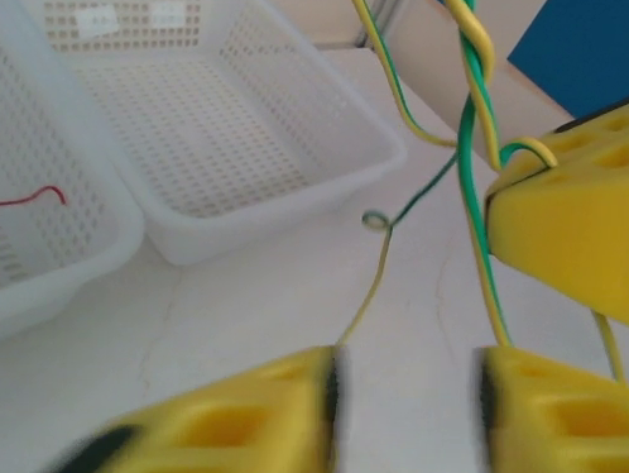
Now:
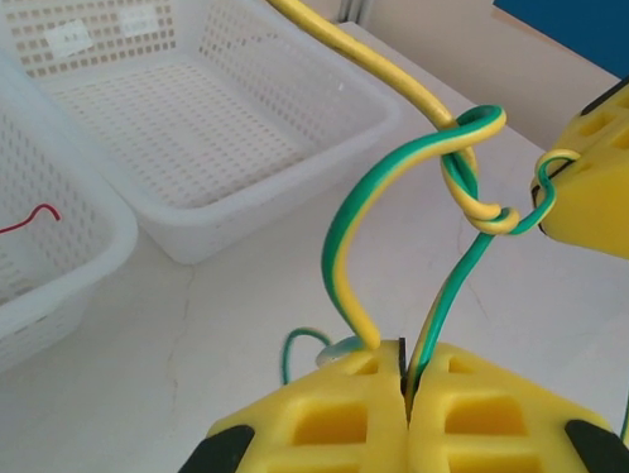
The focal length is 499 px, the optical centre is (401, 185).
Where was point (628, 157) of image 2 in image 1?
moved
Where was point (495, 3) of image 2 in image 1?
[509, 58]
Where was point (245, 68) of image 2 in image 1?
[262, 80]
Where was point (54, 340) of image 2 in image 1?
[35, 322]
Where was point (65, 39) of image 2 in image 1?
[93, 21]
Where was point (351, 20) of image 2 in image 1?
[367, 47]
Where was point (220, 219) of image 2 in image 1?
[222, 232]
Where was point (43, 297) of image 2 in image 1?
[45, 285]
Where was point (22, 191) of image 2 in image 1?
[30, 168]
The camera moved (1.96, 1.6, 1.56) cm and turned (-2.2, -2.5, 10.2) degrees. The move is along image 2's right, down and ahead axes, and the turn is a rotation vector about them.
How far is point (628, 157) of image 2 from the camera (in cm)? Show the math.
Same point in image 1: it moved, so can't triangulate
Depth by eye ≈ 11.7 cm
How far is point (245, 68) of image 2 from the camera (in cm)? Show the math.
Same point in image 1: (262, 80)
Lens distortion: small
With the camera's turn undone = (262, 80) rotated by (2.2, 2.5, -10.2) degrees = (266, 86)
Shift in x = 266 − 245 = 21 px
Pixels from centre = 266 − 401 = -135 px
Depth = (focal length × move right − pixels from centre × move ahead) ÷ shift = (499 × 1.96 − (-135) × 1.56) ÷ 21 = (978.04 − (-210.6)) ÷ 21 = 1188.64 ÷ 21 = 56.6 cm
